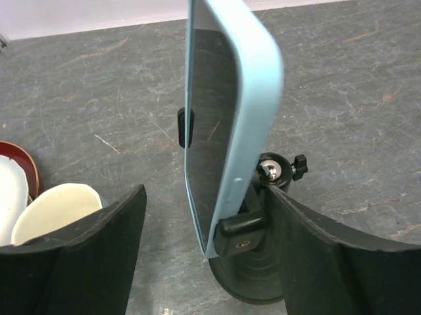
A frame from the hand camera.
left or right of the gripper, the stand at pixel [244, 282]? I'm going with right.
